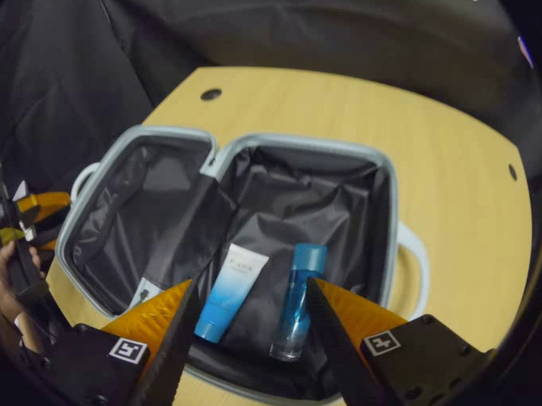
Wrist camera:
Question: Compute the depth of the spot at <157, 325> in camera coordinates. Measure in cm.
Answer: 9.4 cm.

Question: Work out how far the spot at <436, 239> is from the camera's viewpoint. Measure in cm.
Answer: 33.7 cm.

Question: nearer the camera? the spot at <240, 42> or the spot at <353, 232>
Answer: The spot at <353, 232>.

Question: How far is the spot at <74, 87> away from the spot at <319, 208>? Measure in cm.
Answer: 78.6 cm.

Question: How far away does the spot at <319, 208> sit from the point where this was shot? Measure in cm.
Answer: 33.7 cm.

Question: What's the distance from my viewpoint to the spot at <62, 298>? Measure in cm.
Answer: 35.7 cm.

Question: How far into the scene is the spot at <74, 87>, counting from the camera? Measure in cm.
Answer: 54.1 cm.

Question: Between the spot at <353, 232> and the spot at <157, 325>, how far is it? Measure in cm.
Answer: 27.0 cm.

